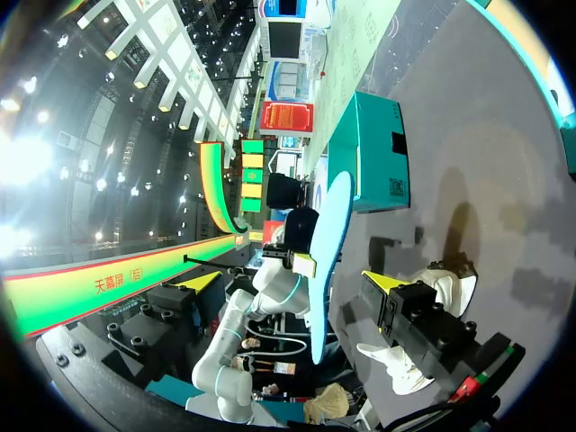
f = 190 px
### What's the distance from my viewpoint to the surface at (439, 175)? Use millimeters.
296 millimeters

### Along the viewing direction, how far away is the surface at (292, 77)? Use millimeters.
6553 millimeters

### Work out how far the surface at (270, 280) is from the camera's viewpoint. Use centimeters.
43.6 centimeters

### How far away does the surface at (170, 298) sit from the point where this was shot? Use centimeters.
6.2 centimeters

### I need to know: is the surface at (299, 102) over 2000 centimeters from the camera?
nope

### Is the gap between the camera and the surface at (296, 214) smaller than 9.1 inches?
nope

